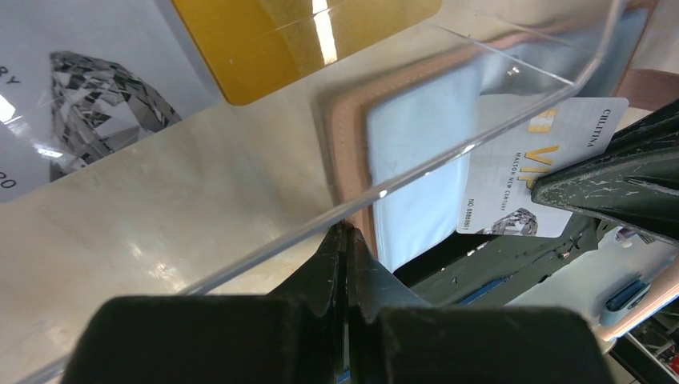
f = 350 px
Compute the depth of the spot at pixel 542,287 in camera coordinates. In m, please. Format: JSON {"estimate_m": 0.33}
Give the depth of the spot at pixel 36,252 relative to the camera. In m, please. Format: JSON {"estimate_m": 0.10}
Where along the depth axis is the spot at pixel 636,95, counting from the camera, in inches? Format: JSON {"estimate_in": 7}
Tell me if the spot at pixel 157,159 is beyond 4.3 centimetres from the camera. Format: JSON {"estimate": true}
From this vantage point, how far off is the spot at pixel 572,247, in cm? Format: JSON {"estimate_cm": 29}
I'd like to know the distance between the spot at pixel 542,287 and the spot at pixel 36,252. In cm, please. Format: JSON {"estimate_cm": 37}
